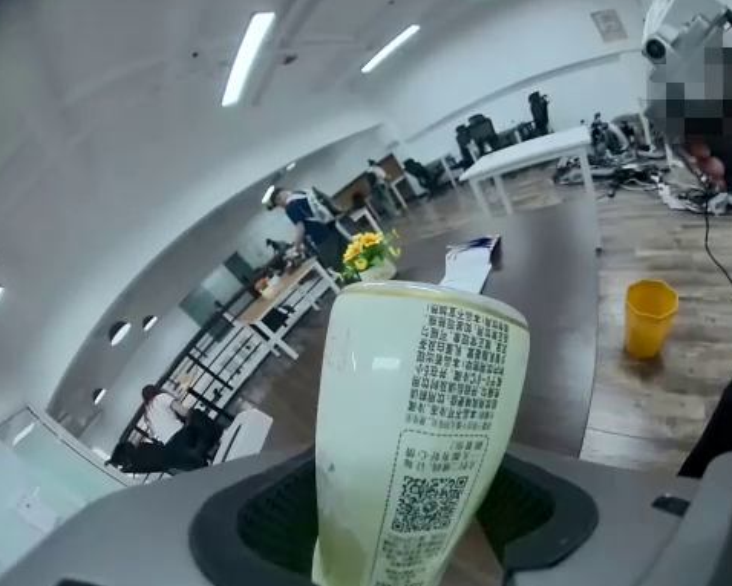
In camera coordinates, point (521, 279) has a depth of 0.42 m.
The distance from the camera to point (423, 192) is 5.97 m.
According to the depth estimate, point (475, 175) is 1.55 m from the camera.
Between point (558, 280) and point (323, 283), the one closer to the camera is point (558, 280).
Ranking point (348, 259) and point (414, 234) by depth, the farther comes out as point (414, 234).
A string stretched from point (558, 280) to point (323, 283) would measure 4.24 m.
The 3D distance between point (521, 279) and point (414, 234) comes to 3.67 m.
